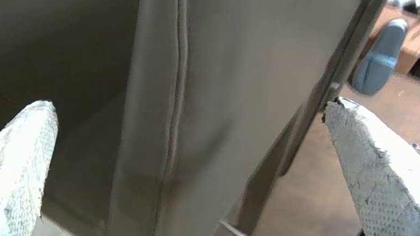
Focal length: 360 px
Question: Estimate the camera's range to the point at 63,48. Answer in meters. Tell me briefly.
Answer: Roughly 0.390m.

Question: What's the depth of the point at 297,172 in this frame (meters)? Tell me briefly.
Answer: Roughly 1.111m.

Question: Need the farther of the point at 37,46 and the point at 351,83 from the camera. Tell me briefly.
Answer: The farther one is the point at 351,83.

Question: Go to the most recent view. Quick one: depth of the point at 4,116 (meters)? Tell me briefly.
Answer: About 0.307m.

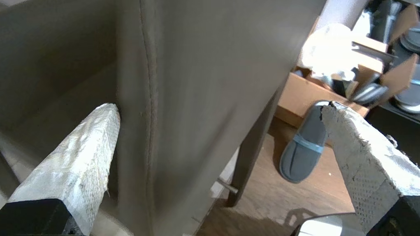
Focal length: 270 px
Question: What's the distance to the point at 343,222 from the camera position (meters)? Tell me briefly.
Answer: The camera is 0.602m from the point at 343,222.

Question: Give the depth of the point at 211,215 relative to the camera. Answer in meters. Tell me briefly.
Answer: The point at 211,215 sits about 0.820m away.

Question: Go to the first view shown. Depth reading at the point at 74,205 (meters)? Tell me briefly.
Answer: Looks like 0.270m.

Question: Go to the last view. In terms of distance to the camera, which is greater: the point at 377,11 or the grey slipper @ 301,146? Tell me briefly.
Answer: That would be the point at 377,11.

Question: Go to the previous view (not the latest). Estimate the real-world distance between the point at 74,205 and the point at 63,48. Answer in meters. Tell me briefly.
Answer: That's roughly 0.200m.

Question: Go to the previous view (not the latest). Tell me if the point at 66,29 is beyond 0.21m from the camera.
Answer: yep

